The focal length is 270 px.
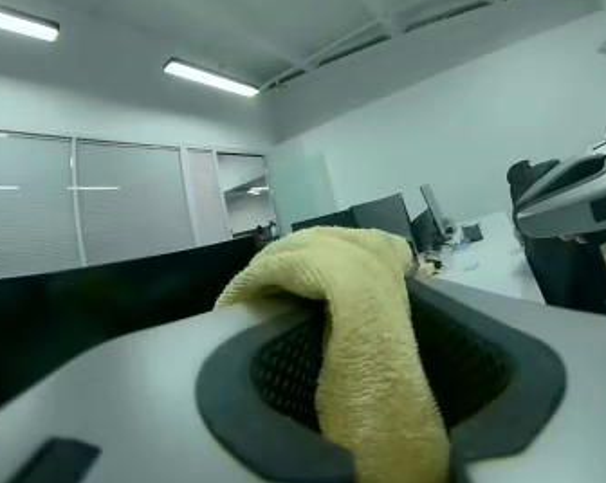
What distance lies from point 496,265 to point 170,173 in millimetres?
3123

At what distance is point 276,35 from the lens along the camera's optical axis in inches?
113.51

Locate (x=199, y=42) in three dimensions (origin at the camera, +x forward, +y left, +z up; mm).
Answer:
(2787, 1439, 2342)

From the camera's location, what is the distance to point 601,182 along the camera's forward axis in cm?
11.4

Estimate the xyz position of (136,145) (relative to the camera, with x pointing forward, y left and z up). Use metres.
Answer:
(2.639, 1.793, 0.885)

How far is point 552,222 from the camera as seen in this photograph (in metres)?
0.147

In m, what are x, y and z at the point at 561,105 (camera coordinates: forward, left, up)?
(1.948, -2.940, 1.354)

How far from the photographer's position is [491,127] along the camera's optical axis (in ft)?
8.235

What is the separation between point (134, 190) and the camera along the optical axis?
8.646 ft

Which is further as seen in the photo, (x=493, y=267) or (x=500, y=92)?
(x=500, y=92)

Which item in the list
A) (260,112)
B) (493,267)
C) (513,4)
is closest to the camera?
(493,267)

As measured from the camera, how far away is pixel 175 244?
9.703 feet

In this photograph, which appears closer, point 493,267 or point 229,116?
point 493,267

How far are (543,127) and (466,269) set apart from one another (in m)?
2.533

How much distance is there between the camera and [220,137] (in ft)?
11.597

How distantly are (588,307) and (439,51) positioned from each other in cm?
348.5

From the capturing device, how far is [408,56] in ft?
9.393

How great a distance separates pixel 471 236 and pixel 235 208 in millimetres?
2870

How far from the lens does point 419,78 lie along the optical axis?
285.2 cm

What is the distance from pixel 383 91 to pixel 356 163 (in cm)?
109.6

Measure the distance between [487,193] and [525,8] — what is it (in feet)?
8.375

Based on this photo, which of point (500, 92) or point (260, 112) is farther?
point (260, 112)

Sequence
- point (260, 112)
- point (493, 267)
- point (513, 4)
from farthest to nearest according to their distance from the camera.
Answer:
point (260, 112) > point (513, 4) > point (493, 267)
